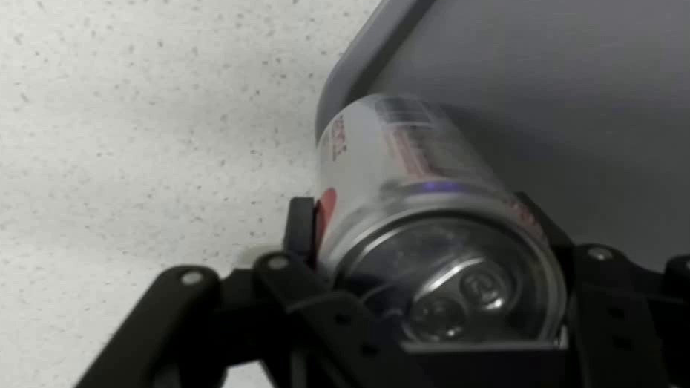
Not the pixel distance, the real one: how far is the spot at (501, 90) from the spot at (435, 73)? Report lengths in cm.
Roughly 3.1cm.
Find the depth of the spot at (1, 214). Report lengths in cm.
Roughly 28.7cm.
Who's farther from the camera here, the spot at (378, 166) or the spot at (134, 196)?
The spot at (134, 196).
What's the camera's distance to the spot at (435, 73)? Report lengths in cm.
Roughly 24.6cm.
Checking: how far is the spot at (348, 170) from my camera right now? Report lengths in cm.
Roughly 15.7cm.
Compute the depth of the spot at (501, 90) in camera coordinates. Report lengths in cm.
Roughly 25.0cm.
